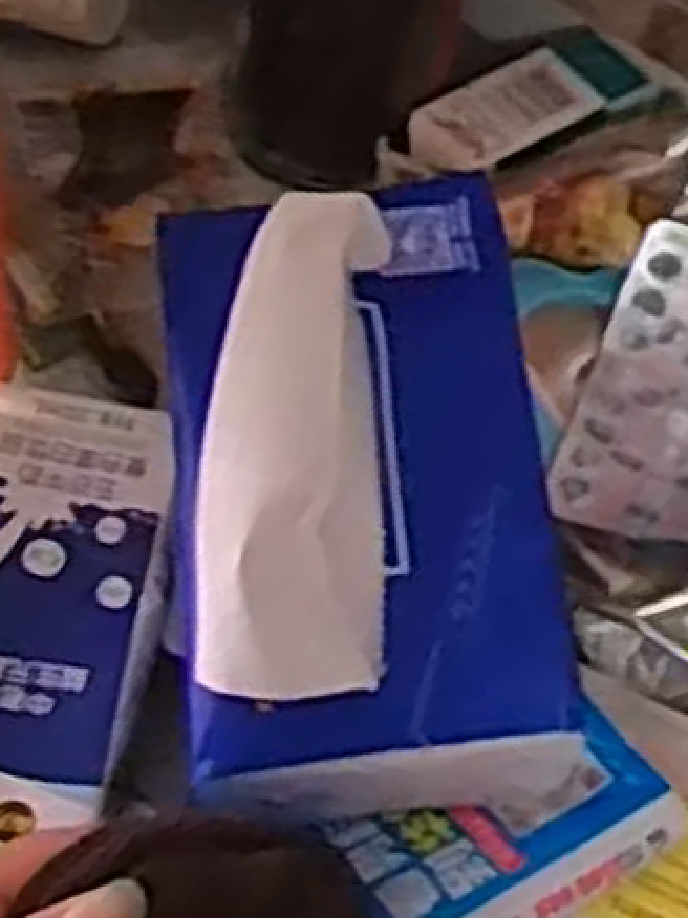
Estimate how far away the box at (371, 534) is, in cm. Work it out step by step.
Endpoints: (322, 195), (388, 812)
Actual span ≈ 15.0 cm
Span in pixels = √((388 − 322)² + (812 − 195)²) = 621 px
Focal length ≈ 1650 px
Distance from the camera = focal length × actual span ÷ span in pixels = 1650 × 15.0 ÷ 621 = 39.9 cm
